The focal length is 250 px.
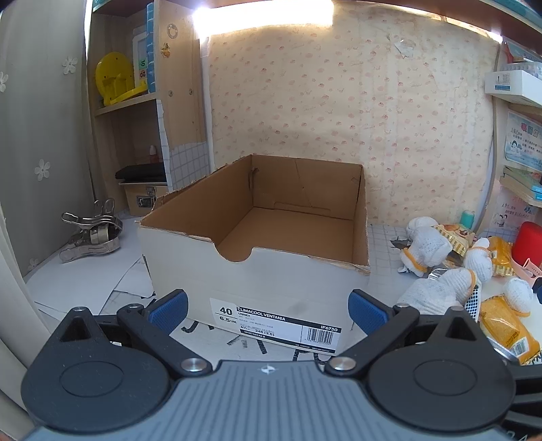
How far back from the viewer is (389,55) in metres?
0.313

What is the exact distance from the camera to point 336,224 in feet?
1.513

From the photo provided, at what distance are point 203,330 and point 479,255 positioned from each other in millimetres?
393

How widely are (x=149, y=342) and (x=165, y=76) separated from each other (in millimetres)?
412

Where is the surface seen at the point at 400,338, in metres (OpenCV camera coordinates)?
(0.045, 0.037, 0.072)

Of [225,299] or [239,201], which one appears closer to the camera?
[225,299]

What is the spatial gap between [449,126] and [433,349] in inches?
17.56

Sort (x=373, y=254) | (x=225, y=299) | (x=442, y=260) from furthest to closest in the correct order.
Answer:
(x=373, y=254), (x=442, y=260), (x=225, y=299)

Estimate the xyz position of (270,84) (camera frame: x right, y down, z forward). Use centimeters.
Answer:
(0.5, -26.2, 40.5)

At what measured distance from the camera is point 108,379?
0.045 meters

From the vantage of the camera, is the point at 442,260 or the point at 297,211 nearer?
the point at 442,260

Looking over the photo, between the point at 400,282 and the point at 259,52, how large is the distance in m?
0.451

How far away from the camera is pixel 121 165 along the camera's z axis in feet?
1.647

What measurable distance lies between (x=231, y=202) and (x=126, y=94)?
287mm

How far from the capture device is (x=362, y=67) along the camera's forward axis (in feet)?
1.125

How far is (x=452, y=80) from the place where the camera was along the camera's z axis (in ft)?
0.954

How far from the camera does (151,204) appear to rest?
48.9 centimetres

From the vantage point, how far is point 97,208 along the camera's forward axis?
43.6 centimetres

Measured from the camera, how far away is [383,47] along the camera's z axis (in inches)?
12.15

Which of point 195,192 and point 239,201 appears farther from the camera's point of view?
point 239,201

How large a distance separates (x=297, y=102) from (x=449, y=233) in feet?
1.122

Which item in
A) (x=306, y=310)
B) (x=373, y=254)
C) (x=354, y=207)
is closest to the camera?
(x=306, y=310)

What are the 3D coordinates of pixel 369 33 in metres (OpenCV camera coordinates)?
(0.171, -0.328, 0.302)
